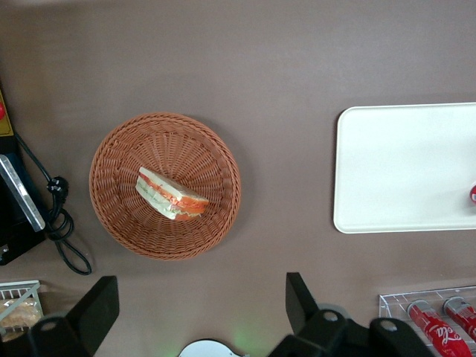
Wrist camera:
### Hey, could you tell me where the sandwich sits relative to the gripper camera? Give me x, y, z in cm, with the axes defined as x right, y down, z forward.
(-11.7, 2.3, 49.3)

